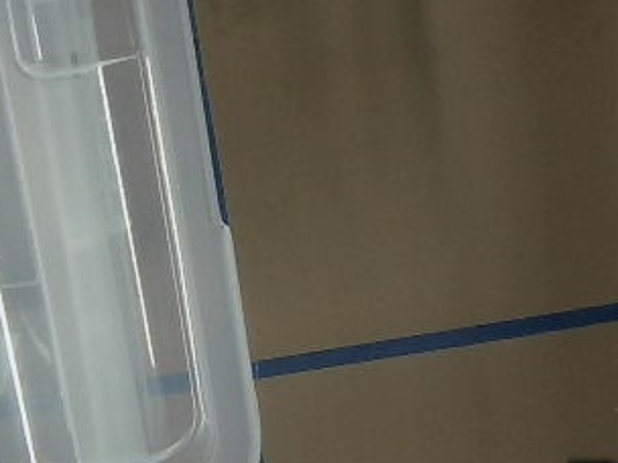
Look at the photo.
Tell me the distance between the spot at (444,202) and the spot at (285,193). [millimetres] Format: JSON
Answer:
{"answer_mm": 82}
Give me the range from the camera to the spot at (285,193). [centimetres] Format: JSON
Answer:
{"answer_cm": 48.5}
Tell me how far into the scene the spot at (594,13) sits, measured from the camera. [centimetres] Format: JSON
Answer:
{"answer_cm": 48.0}
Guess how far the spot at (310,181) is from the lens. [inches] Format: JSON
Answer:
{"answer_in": 19.1}
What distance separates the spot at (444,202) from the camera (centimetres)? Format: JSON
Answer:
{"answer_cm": 49.6}
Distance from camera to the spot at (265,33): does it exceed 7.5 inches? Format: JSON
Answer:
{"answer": true}
